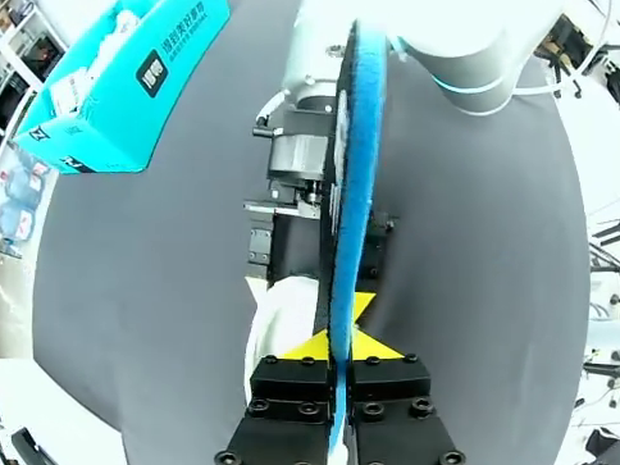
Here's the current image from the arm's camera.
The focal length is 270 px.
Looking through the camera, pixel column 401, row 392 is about 71 mm away.
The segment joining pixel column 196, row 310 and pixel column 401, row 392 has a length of 269 mm.
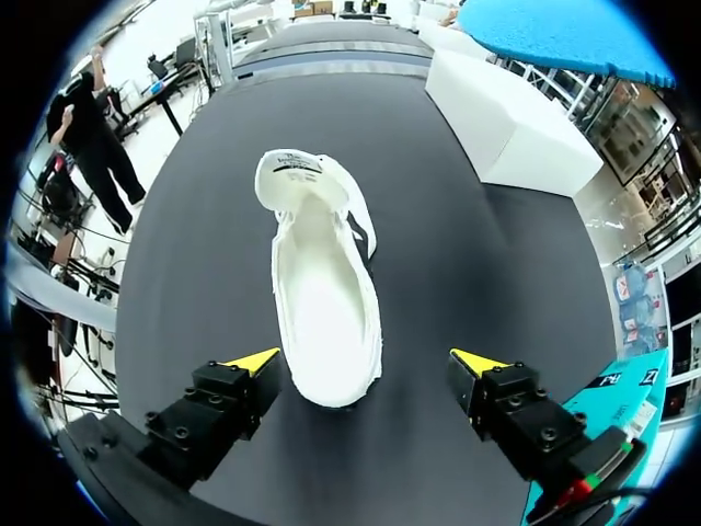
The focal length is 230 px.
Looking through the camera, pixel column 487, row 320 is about 262 mm away.
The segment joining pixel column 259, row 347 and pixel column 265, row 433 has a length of 105 mm.
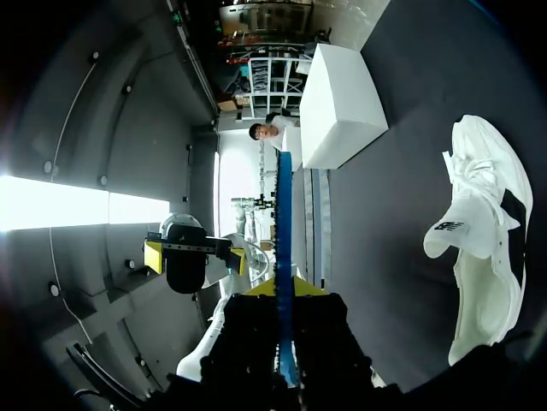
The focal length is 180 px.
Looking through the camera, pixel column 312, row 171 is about 1199 mm away.
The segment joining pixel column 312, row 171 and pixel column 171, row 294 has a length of 4161 mm.
